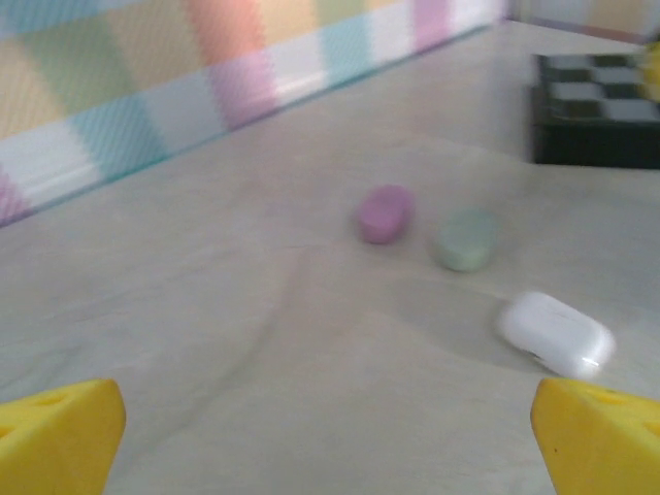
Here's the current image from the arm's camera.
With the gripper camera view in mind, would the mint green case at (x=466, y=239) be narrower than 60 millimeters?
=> yes
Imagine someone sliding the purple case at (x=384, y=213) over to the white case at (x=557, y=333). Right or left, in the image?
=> right
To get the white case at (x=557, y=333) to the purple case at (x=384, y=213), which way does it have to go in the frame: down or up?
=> up
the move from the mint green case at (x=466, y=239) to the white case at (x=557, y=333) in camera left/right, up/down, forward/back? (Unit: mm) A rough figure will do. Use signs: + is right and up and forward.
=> +35, -59, -61
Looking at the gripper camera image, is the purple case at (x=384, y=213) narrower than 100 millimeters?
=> yes
